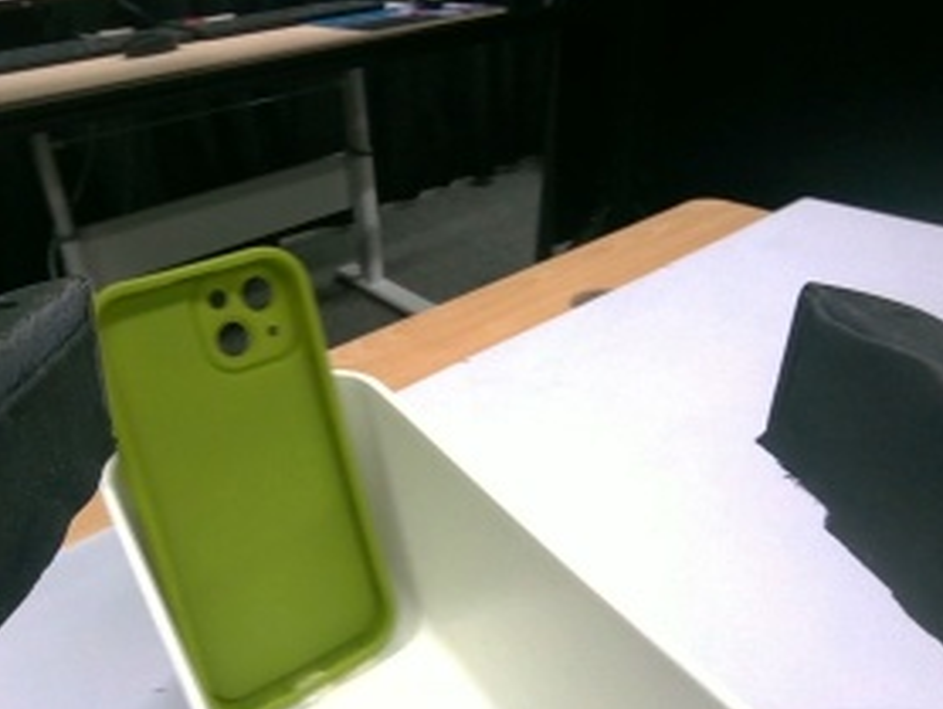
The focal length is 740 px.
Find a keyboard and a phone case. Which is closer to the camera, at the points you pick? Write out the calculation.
Keyboard: at (259, 22), depth: about 150.3 cm
Phone case: at (235, 452), depth: about 25.2 cm
Comparison: 25.2 < 150.3
Closer to the camera: phone case
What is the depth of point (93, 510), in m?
0.378
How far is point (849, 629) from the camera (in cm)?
27.1
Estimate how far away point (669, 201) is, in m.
1.590
